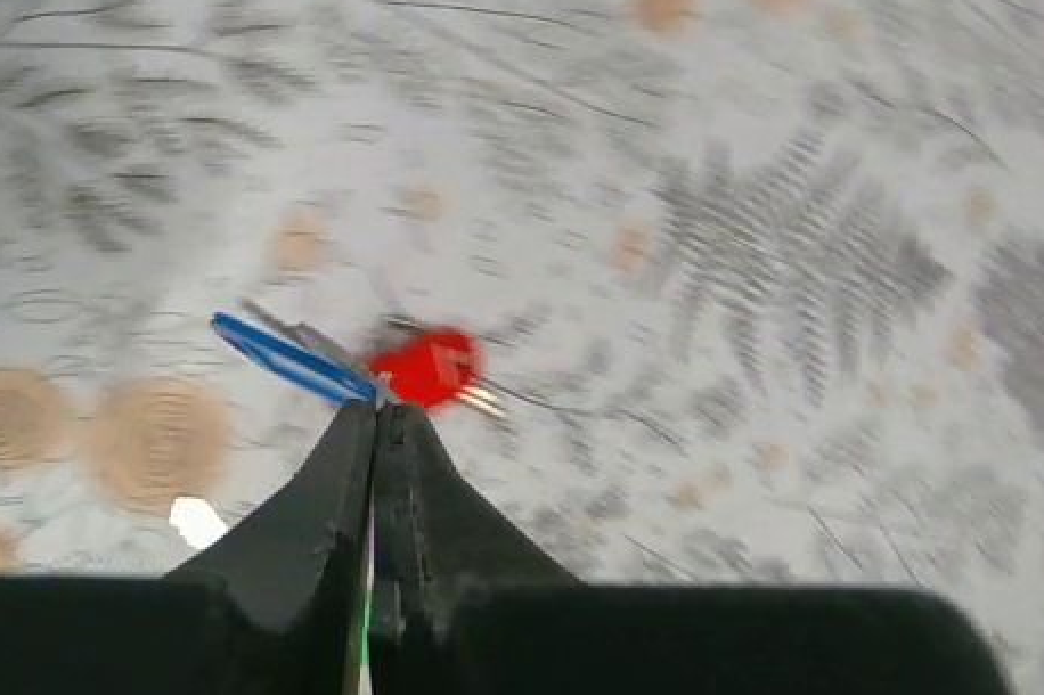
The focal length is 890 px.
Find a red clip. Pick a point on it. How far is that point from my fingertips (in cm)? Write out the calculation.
Where the fingertips would meet: at (370, 421), depth ≈ 14.9 cm
Red clip: at (436, 365), depth ≈ 26.7 cm
Forward = object depth - fingertip depth = 26.7 - 14.9 = 11.8 cm
Right of the fingertips ≈ 1.7 cm
Down from the fingertips ≈ -0.2 cm
Distance = sqrt(forward^2 + right^2 + down^2) = sqrt(11.8^2 + 1.7^2 + (-0.2)^2) = 11.9 cm
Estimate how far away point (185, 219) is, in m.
0.236
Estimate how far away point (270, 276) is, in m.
0.248
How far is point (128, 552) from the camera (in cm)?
24.3
